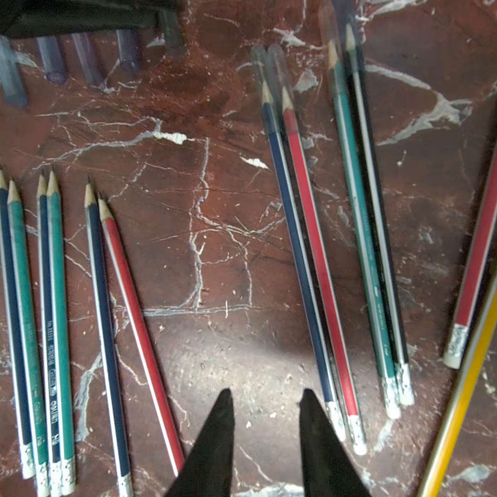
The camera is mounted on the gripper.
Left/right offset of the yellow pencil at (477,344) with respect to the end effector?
The arm's lateral step to align the jaws with the yellow pencil at (477,344) is 99mm to the right.

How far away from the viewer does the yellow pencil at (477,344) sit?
The range from the camera to the yellow pencil at (477,344) is 132mm.

